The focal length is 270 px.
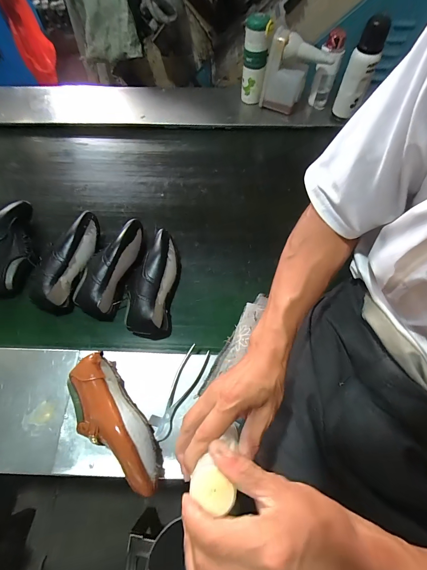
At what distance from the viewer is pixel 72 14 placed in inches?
51.59

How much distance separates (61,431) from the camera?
521 mm

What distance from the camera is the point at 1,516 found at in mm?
944

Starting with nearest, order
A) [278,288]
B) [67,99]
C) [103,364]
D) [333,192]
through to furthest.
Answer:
1. [333,192]
2. [278,288]
3. [103,364]
4. [67,99]

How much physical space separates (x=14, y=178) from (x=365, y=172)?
97.9 cm

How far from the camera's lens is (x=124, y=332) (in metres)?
0.63

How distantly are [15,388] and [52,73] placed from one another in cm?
213.2

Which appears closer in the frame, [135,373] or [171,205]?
[171,205]

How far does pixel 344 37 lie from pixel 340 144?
2.595 ft

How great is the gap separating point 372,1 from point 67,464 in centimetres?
143.4

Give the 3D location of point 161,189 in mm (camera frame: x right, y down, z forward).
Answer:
(-158, -288, 823)

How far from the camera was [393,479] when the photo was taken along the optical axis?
347 mm

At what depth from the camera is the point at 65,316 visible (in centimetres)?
65.3

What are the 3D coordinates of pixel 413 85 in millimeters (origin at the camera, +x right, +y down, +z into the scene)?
(163, -162, 220)

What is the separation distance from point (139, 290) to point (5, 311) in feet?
1.30

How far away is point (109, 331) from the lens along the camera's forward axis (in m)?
0.64

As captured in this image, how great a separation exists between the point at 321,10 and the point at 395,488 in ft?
4.40

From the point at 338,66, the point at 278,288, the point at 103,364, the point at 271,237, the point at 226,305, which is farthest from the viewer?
the point at 338,66

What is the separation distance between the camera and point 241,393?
293 mm

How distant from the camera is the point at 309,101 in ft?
3.14

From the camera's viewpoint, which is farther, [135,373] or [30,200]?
[135,373]

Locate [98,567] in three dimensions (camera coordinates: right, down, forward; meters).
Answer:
(-0.433, 1.067, 1.026)

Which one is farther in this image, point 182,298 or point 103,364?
point 182,298
